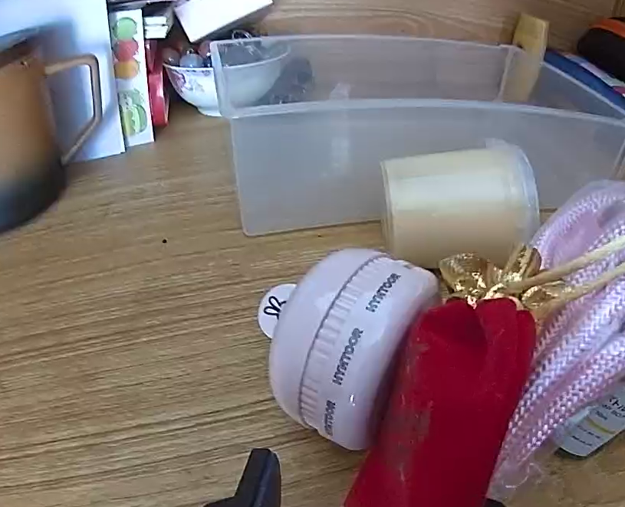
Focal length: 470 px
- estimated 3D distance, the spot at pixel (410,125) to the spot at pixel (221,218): 5 in
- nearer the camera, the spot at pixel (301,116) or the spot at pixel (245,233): The spot at pixel (301,116)
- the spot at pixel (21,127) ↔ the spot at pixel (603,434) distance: 13 in
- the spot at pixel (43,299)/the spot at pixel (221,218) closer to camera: The spot at pixel (43,299)
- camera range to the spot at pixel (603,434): 5 in
